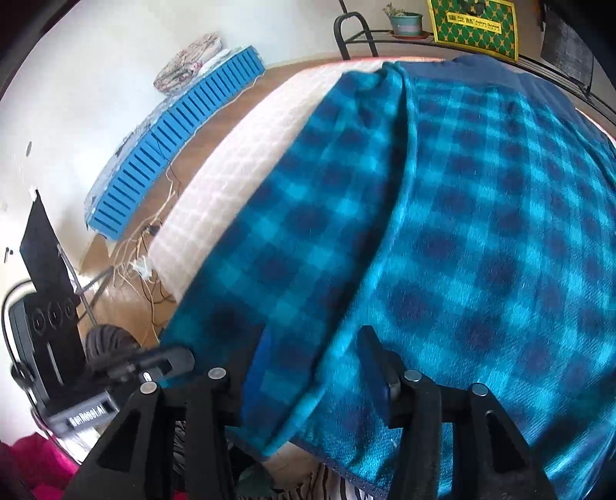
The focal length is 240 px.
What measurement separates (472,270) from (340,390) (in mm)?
124

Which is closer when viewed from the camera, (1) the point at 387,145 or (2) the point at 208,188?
(1) the point at 387,145

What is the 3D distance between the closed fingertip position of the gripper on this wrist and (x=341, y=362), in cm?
3.8

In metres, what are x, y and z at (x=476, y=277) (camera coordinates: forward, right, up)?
(0.138, 0.117, -0.007)

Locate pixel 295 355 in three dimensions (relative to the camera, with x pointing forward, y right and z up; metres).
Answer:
(0.160, -0.011, -0.063)

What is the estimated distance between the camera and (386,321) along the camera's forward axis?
15.2cm

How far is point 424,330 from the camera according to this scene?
14.0 centimetres

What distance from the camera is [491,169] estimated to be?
159mm

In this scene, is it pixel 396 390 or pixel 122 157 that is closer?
pixel 396 390

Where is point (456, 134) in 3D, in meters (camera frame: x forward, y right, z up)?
(0.188, 0.156, 0.141)

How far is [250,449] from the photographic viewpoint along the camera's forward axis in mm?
137

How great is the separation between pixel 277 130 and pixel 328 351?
358 mm

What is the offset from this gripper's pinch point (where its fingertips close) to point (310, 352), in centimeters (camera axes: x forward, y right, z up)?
(2.8, -0.1, -2.3)

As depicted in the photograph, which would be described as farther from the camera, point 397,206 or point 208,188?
point 208,188

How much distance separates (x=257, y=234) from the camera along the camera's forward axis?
0.22m

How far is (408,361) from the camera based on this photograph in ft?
0.44

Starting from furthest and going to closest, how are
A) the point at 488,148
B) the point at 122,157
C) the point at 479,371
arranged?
the point at 122,157, the point at 488,148, the point at 479,371

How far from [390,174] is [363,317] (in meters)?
0.13

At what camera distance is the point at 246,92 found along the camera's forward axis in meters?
1.32

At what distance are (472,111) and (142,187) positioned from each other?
169.1 cm

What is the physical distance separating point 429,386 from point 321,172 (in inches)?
8.35

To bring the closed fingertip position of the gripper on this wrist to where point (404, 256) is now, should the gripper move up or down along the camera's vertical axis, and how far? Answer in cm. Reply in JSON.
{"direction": "up", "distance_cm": 4.4}

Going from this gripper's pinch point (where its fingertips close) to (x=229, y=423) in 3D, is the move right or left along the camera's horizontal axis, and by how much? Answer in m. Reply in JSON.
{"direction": "left", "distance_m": 0.028}

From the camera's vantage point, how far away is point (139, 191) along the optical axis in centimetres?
120.3

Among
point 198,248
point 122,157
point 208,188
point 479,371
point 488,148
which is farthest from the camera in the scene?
point 122,157

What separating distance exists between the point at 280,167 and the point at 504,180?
0.763 ft

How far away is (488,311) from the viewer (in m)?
0.12
